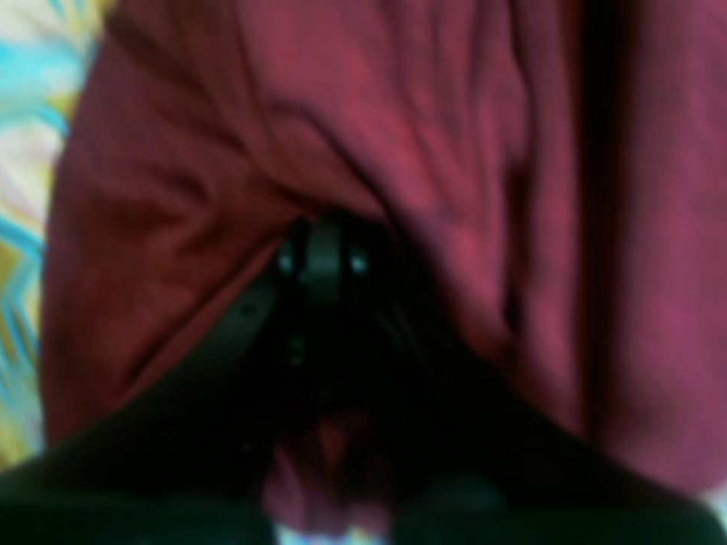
lens-to-spot at <203, 379> distance: 63 millimetres
the spot at <179, 82> depth from viewpoint: 100 millimetres
the spot at <104, 272> depth estimate: 102 millimetres
